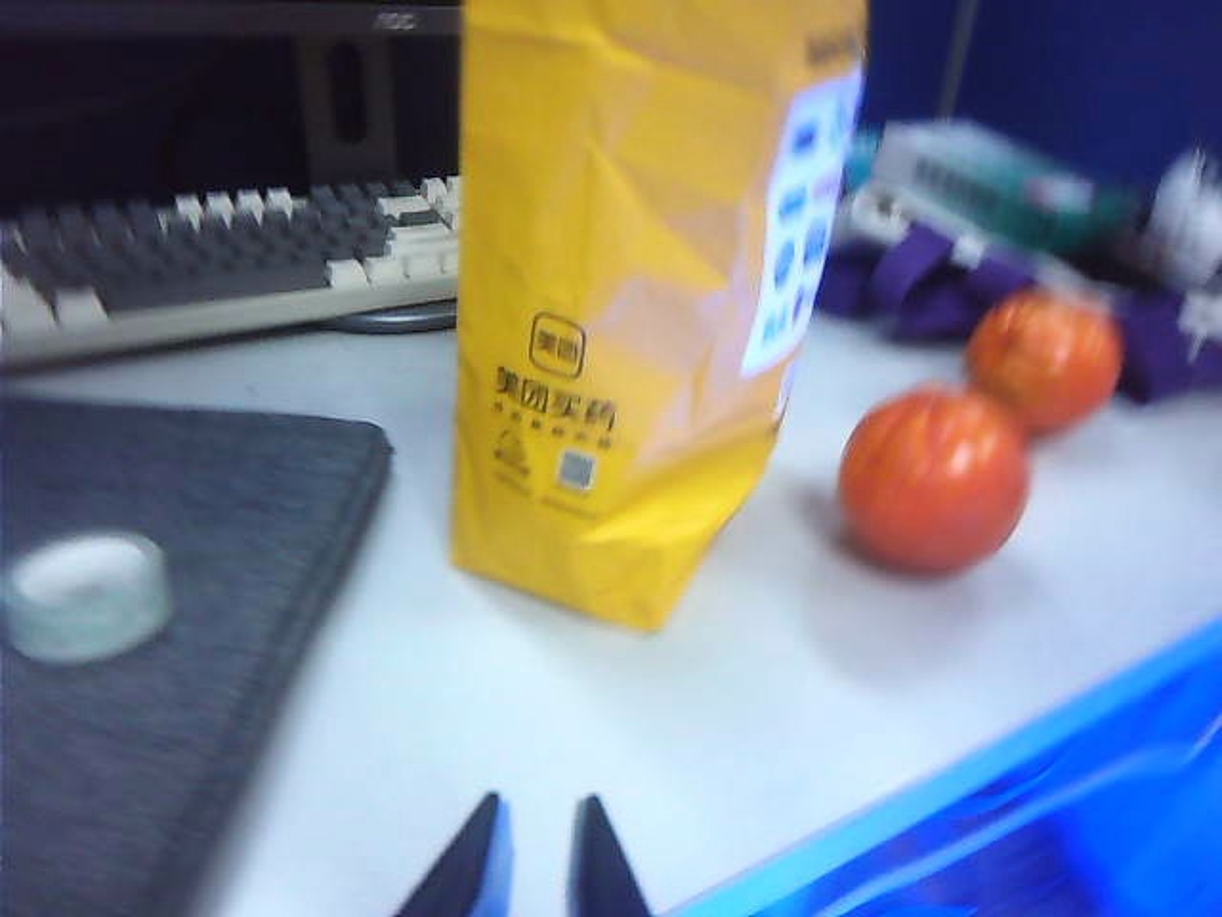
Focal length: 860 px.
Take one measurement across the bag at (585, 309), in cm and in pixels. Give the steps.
Actual size ~ 12.2 cm
Opposite edges: (463, 307), (809, 315)
Size in the image = sqrt((809 - 463)**2 + (315 - 307)**2) = 346 px
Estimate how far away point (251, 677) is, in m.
0.274
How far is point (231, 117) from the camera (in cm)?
61.1
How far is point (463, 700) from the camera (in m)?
0.301
